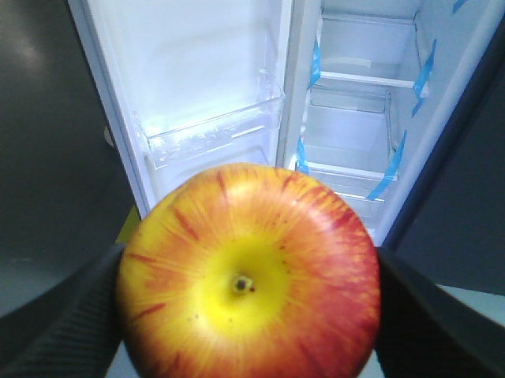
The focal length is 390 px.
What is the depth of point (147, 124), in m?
0.70
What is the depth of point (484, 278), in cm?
123.0
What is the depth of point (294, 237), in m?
0.10
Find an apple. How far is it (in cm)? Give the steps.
Pixel: (248, 276)
Edges: (119, 270), (378, 270)
Size in pixels = 378 − 119 = 259 px
Actual size ≈ 6.5 cm
Distance from the camera = focal length × actual size ÷ size in pixels = 390 × 6.5 ÷ 259 = 9.8 cm
